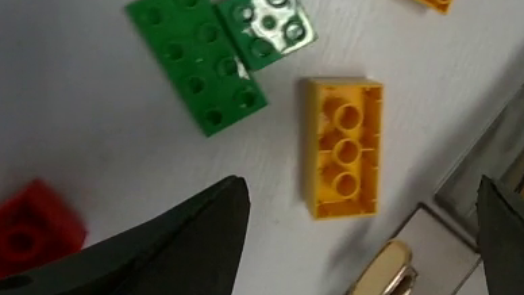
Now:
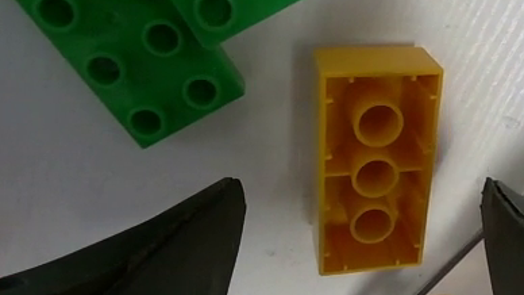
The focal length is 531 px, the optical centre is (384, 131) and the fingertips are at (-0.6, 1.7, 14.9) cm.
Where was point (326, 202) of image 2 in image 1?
[319, 168]
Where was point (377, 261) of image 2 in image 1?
[349, 211]
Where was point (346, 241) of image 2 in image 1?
[330, 195]
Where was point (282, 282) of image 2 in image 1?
[284, 243]
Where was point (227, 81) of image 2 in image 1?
[261, 94]
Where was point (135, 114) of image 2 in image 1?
[208, 112]
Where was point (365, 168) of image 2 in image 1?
[341, 147]
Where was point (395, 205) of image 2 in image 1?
[359, 172]
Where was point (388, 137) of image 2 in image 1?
[354, 126]
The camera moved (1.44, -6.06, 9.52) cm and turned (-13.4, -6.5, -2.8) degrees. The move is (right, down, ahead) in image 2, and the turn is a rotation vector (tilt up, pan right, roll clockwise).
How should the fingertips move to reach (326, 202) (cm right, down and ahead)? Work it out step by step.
Match in image 1: (319, 168)
Lens distortion: small
Corrected for the turn = (319, 168) rotated by (13.4, 6.5, 2.8) degrees = (381, 41)
Shift in y = 41 - 202 = -161 px
Pixels from centre = 41 - 131 = -90 px
Depth = (focal length · move down - pixels from centre · move ahead) / shift = (531 · (-6.06) - (-90) · 9.52) / (-161) = (-3217.86 - (-856.8)) / (-161) = -2361.06 / (-161) = 14.7 cm
Right of the camera = (x - centre x) · depth / focal length = (326 - 384) · 14.7 / 531 = -1.6 cm
Down from the camera = (y - centre y) · depth / focal length = (202 - 131) · 14.7 / 531 = 2.0 cm
From the fingertips = (right, down, depth) - fingertips = (-1.6, 2.0, 14.7) - (-0.6, 1.7, 14.9) = (-1.0, 0.3, -0.2) cm
Would closing now pinch that exact spot? yes
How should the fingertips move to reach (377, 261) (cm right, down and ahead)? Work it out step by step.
Match in image 1: (349, 211)
Lens distortion: small
Corrected for the turn = (349, 211) rotated by (13.4, 6.5, 2.8) degrees = (409, 86)
Shift in y = 86 - 261 = -175 px
Pixels from centre = 86 - 131 = -45 px
Depth = (focal length · move down - pixels from centre · move ahead) / shift = (531 · (-6.06) - (-45) · 9.52) / (-175) = (-3217.86 - (-428.4)) / (-175) = -2789.46 / (-175) = 15.9 cm
Right of the camera = (x - centre x) · depth / focal length = (377 - 384) · 15.9 / 531 = -0.2 cm
Down from the camera = (y - centre y) · depth / focal length = (261 - 131) · 15.9 / 531 = 3.9 cm
From the fingertips = (right, down, depth) - fingertips = (-0.2, 3.9, 15.9) - (-0.6, 1.7, 14.9) = (0.4, 2.2, 1.0) cm
Would closing now pinch that exact spot? no
